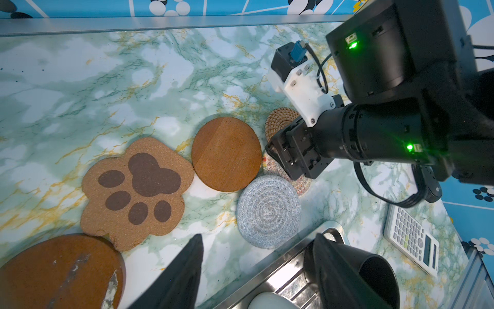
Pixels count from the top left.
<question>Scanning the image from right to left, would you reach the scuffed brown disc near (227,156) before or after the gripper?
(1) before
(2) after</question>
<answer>2</answer>
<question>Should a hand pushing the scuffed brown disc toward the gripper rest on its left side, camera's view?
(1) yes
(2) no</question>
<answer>1</answer>
